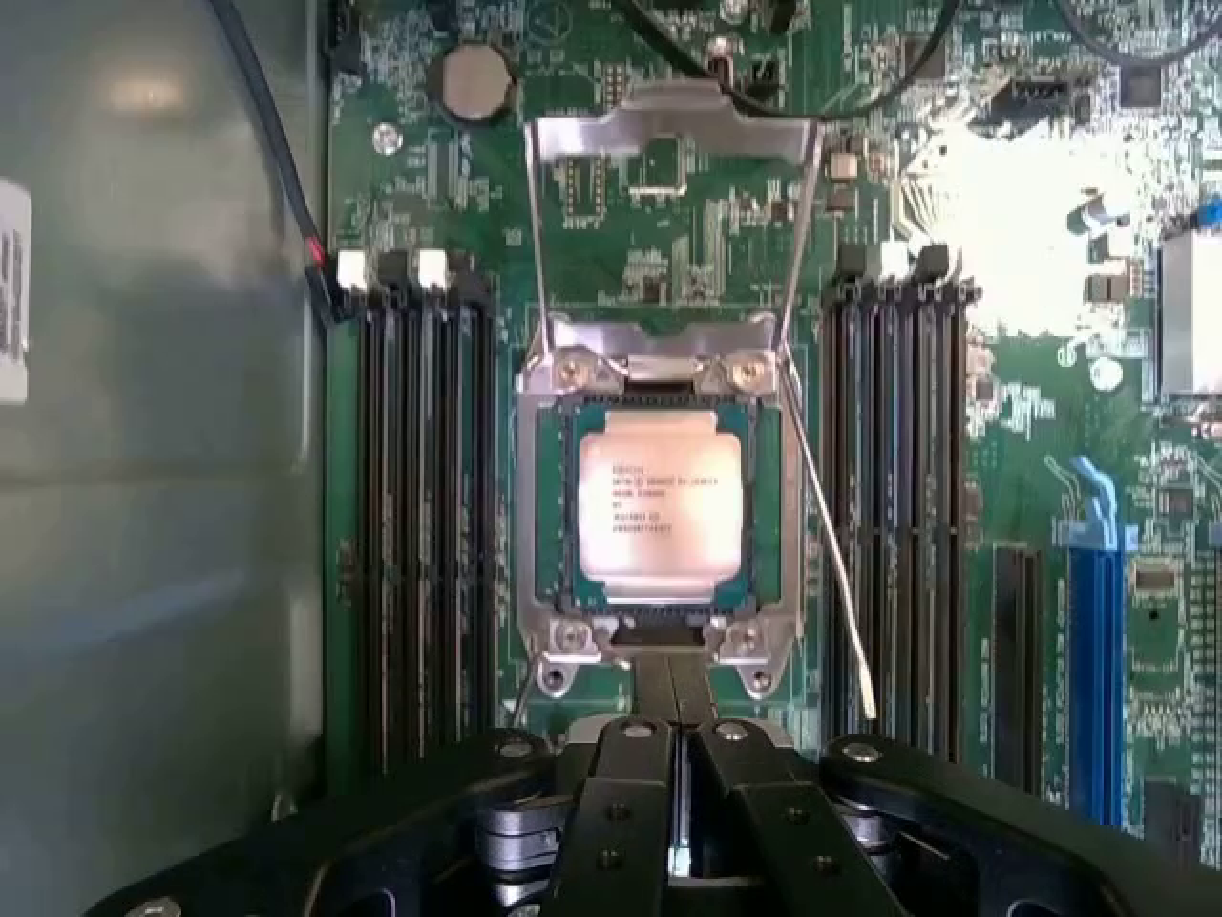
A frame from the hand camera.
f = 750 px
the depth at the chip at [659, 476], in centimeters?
19.5 cm.
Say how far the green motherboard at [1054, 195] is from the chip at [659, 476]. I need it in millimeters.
132 mm.
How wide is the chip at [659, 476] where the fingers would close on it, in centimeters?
4.3 cm.
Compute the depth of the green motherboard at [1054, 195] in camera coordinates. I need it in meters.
0.202 m.
